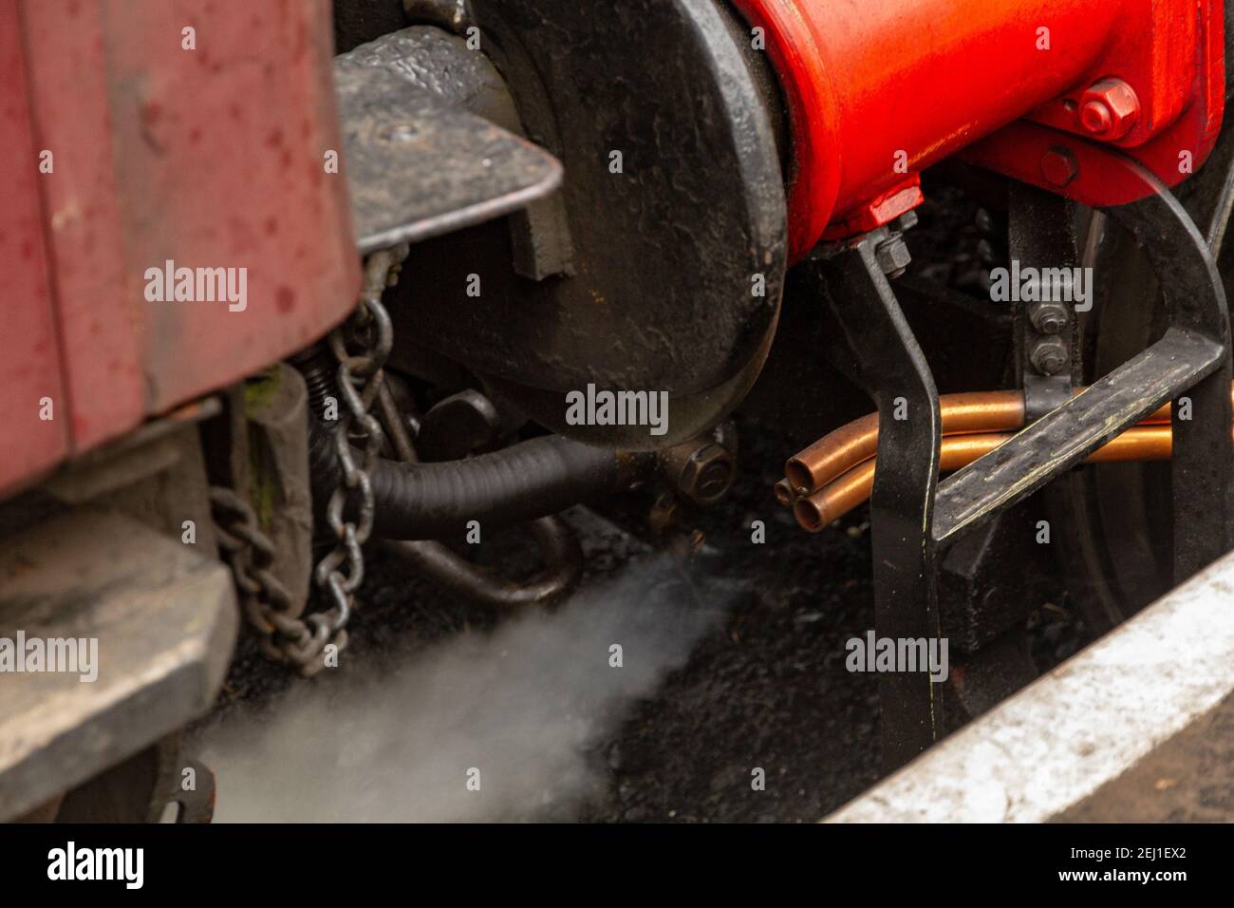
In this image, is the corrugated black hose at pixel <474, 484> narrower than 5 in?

Yep.

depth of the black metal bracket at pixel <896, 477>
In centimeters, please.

177.6 cm.

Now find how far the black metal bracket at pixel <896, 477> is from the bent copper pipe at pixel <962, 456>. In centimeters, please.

17.2 cm.

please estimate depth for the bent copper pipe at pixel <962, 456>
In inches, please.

76.0 in.

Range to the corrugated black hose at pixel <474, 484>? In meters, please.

1.898 m.

